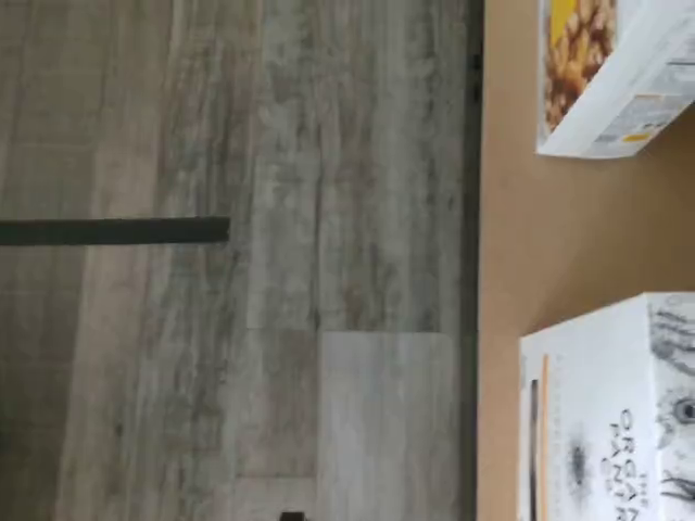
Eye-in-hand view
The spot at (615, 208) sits 390 millimeters from the camera.
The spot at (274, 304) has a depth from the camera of 459 millimeters.
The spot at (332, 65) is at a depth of 492 millimeters.
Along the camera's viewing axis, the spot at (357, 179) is 476 millimeters out.
